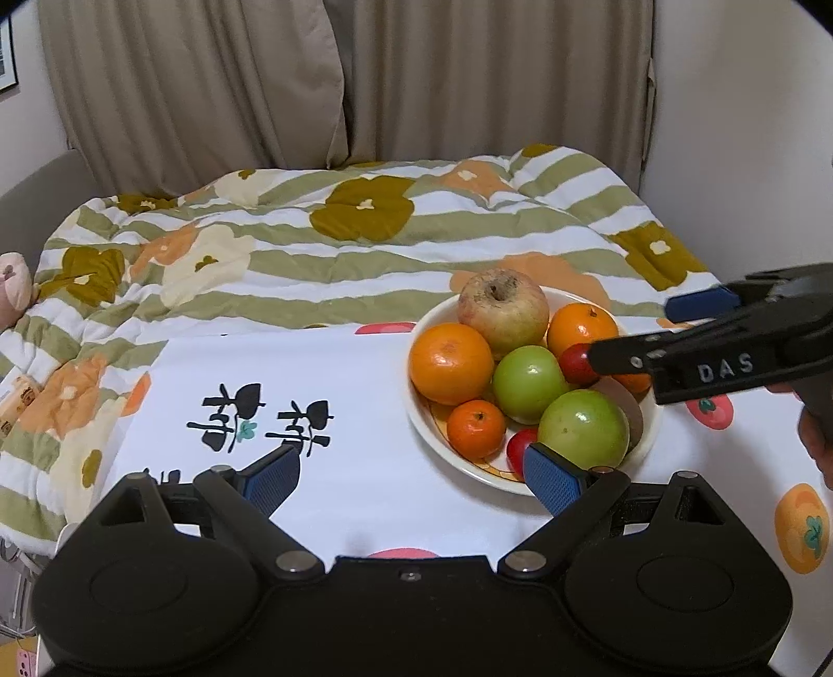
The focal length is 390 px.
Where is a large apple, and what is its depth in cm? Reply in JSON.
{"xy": [527, 381], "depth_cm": 24.3}
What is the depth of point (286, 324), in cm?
66.8
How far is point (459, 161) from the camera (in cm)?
117.4
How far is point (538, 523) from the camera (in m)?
0.22
